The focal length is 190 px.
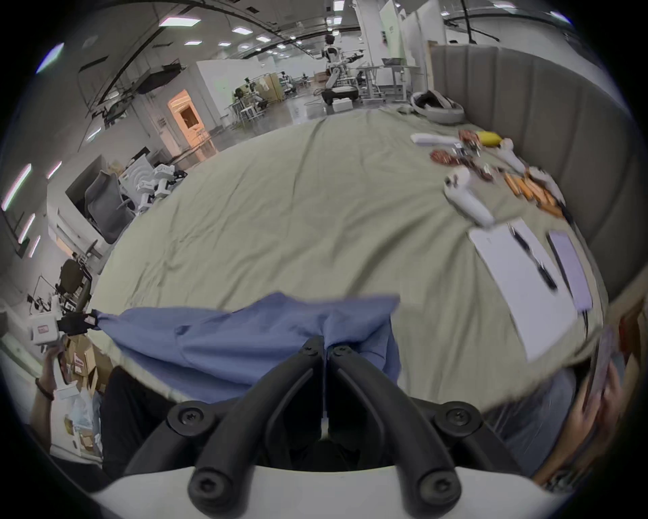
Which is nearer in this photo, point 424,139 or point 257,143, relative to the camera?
point 424,139

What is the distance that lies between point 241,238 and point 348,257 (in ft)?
0.720

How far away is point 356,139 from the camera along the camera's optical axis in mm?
521

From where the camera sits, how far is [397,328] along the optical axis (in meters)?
0.202

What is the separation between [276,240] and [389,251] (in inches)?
7.53

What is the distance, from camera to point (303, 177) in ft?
1.438

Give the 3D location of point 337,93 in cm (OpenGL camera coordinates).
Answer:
(24.4, 313.8, -274.0)

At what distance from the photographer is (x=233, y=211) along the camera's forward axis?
42.7 centimetres

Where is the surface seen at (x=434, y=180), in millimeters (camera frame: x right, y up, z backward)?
(228, 164, -333)

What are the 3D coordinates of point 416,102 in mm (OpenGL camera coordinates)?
(397, 675, -578)

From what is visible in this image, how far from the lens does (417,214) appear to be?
0.290m

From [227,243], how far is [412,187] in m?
0.386

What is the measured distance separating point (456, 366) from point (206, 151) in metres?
5.579

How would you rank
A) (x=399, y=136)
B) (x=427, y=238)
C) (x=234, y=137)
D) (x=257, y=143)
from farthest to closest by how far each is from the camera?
(x=234, y=137) → (x=257, y=143) → (x=399, y=136) → (x=427, y=238)

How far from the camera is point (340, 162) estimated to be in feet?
1.463

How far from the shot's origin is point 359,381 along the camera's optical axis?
0.220ft

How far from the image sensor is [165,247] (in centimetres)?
43.5

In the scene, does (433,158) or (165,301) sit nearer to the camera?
(165,301)

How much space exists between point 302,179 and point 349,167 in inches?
4.58

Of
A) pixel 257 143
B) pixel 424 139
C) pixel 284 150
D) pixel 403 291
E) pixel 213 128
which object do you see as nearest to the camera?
pixel 403 291

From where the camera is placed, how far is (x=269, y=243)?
330mm

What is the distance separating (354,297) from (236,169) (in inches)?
25.63

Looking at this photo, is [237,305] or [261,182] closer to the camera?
[237,305]
